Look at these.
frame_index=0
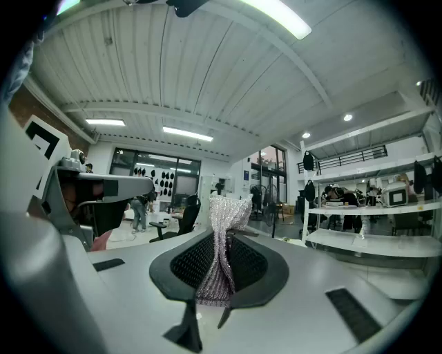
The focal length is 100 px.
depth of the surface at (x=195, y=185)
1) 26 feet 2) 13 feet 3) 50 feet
2)
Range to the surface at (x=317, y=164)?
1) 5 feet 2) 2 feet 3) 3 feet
1)
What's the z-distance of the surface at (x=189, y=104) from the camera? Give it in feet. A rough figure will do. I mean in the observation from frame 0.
6 feet.
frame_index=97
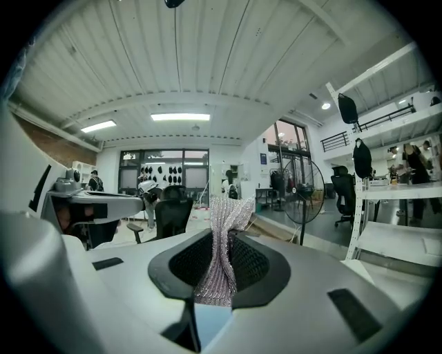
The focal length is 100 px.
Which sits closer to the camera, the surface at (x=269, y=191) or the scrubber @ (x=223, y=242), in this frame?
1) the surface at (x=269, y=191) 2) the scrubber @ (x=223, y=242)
2)
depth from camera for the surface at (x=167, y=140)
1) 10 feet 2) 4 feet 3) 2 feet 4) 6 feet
1)
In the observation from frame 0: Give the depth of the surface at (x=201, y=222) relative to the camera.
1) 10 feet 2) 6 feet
1)
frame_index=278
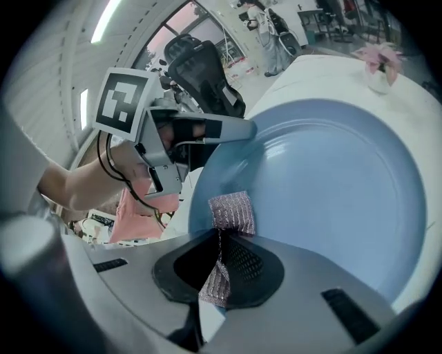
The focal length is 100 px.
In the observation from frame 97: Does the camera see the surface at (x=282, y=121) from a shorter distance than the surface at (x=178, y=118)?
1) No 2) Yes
1)
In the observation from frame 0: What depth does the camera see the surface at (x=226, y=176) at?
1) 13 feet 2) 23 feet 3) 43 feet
1)
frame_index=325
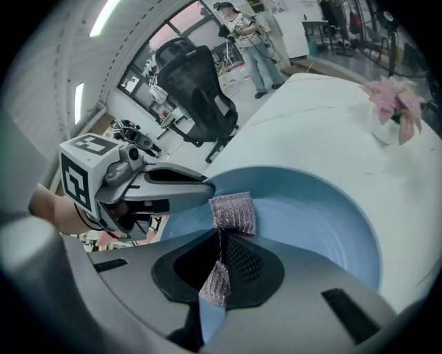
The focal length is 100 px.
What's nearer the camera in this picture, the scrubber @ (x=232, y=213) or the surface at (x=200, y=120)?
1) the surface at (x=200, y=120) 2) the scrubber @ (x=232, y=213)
2)
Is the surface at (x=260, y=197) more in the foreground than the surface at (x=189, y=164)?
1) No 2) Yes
2)
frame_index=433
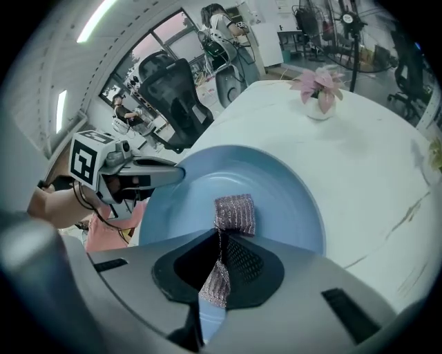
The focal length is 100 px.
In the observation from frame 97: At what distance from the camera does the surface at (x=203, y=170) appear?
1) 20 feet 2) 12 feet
2)
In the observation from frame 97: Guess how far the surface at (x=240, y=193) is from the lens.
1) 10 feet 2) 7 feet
1)
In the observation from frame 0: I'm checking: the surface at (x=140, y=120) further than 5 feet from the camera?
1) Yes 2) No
1)
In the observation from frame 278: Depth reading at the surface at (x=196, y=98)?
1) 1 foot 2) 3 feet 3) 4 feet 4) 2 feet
4)
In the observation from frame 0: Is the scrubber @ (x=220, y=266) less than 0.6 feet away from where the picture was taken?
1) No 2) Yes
2)
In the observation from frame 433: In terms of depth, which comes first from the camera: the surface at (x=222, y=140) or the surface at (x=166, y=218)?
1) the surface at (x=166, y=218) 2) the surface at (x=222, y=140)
1)
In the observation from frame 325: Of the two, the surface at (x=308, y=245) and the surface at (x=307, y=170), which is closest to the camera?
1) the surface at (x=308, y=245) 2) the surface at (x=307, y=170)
1)
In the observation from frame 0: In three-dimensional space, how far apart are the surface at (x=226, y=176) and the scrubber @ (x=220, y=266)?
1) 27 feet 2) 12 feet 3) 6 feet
2)
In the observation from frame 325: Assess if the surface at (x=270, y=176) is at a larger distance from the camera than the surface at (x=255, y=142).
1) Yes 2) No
2)
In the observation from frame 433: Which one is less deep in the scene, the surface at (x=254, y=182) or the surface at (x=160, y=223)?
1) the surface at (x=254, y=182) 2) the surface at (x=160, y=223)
1)
